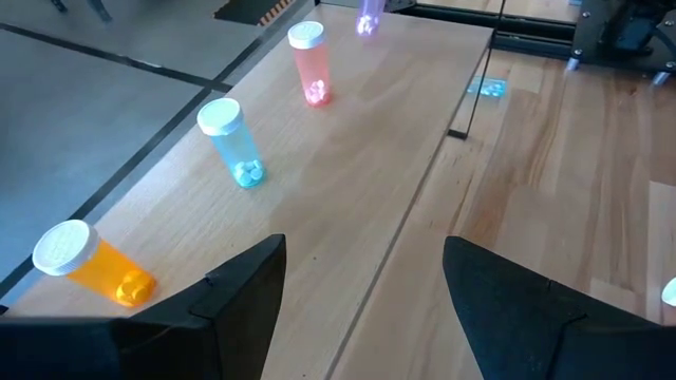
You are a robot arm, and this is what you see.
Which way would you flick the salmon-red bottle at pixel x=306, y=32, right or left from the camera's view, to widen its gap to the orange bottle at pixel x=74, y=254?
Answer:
right
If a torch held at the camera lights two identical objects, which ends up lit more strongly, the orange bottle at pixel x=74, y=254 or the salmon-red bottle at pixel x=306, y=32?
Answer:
the orange bottle
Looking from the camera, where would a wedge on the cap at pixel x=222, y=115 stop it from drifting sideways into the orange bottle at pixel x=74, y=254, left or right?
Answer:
left
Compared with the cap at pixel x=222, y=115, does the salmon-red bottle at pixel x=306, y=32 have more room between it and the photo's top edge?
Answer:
no
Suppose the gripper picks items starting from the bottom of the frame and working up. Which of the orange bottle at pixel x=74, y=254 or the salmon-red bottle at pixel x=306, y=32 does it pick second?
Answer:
the salmon-red bottle
